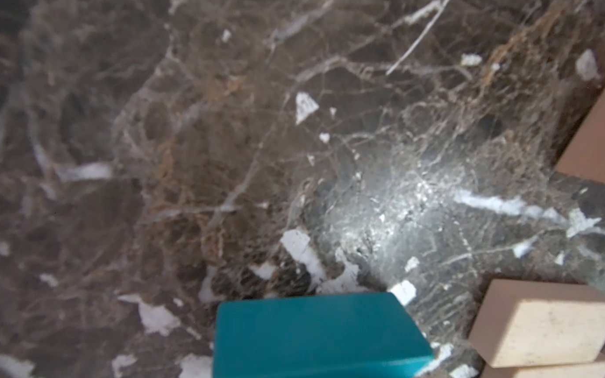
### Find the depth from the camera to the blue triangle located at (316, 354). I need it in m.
0.07 m

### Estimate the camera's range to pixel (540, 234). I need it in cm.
11 cm

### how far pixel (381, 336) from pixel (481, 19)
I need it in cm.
9 cm

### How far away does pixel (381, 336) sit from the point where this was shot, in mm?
75 mm

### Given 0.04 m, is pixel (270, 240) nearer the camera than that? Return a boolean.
false

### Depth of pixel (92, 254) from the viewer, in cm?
8 cm

